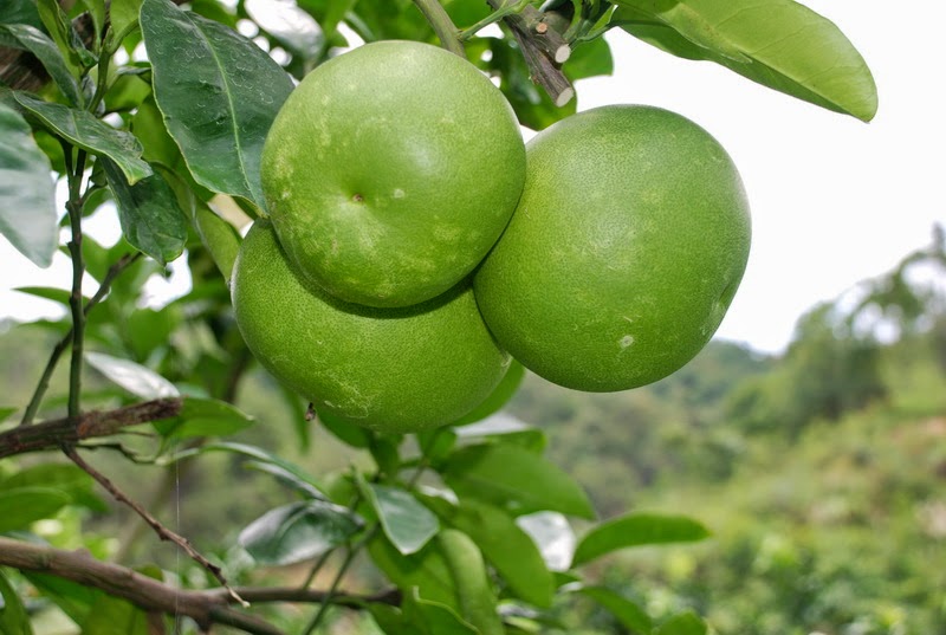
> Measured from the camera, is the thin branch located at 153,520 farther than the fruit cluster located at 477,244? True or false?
true
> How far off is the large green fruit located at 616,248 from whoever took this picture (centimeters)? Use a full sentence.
The large green fruit located at 616,248 appears at a camera distance of 58 cm.
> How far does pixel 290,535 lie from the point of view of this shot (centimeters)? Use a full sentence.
The depth of pixel 290,535 is 79 cm.
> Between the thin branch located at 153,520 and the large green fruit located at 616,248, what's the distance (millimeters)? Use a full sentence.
Measured point to point, the thin branch located at 153,520 and the large green fruit located at 616,248 are 271 mm apart.
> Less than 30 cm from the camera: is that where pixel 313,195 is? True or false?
false
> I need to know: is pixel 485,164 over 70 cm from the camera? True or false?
false
